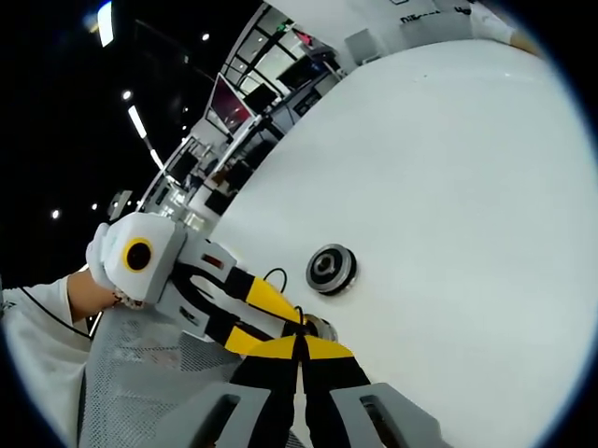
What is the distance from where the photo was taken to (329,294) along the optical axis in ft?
0.512

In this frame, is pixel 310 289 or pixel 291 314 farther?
pixel 310 289

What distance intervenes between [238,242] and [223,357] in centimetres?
20.9

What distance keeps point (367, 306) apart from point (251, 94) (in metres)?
2.969

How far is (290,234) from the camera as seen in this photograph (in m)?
0.249

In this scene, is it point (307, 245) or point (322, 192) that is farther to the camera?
point (322, 192)

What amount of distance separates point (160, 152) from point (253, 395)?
578.8 centimetres

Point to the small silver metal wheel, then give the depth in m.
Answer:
(321, 328), 0.127 m

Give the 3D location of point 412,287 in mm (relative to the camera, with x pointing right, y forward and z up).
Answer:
(75, 115, -32)

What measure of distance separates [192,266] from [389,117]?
335 mm

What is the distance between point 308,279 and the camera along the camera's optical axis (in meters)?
0.161

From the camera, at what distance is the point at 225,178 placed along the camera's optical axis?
3.650 m

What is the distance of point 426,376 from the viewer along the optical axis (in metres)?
0.076

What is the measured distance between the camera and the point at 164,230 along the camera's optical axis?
0.134 m

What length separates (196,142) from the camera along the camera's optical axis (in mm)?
4356

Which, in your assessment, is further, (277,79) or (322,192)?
(277,79)

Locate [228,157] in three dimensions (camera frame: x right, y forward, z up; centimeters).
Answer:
(-24.1, 58.6, 27.4)

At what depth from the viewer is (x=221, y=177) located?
3855mm
